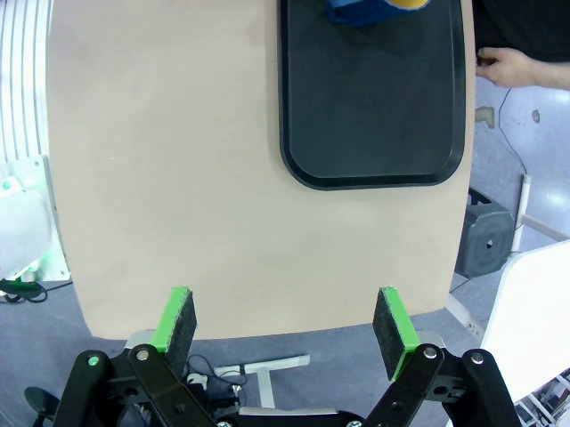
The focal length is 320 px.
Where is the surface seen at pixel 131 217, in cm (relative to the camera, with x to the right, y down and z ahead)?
(-20.0, -0.6, 38.2)

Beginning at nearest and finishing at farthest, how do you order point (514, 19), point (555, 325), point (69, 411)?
1. point (69, 411)
2. point (514, 19)
3. point (555, 325)

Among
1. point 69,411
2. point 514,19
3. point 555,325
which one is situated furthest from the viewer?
point 555,325

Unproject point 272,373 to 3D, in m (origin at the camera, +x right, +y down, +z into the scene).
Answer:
(-0.079, 0.837, 1.643)

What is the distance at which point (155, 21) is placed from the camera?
310 millimetres

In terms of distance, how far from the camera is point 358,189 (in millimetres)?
404

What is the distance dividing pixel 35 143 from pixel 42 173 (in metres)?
0.06

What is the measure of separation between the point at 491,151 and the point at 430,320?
100.7cm

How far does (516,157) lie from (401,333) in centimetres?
189.2

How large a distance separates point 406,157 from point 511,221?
995 mm

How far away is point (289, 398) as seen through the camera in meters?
1.74

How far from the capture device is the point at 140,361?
0.294 feet

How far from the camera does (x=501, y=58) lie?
39.6cm

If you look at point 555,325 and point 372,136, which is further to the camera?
point 555,325

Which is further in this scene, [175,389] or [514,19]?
[514,19]

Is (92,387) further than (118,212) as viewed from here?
No

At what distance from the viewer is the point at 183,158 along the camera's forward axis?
0.37 metres

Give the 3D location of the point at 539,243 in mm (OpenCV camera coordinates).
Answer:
(1673, 142, 1656)

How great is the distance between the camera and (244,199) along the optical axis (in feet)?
1.31

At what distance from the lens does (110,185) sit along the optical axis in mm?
365

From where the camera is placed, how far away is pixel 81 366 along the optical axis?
0.08 metres

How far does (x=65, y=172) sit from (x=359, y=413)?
220.6 cm

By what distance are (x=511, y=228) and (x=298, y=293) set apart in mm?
1094
